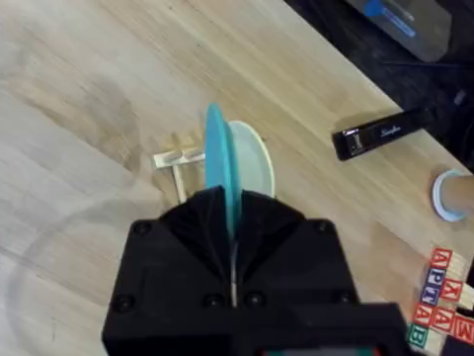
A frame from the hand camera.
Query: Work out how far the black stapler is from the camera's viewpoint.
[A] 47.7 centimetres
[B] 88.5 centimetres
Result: [A] 47.7 centimetres
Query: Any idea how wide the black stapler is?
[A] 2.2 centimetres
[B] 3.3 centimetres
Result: [B] 3.3 centimetres
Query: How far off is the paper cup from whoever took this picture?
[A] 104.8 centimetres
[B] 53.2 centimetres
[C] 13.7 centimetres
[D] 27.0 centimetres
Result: [B] 53.2 centimetres
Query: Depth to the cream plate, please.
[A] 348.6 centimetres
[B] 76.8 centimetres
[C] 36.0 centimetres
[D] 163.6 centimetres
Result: [C] 36.0 centimetres
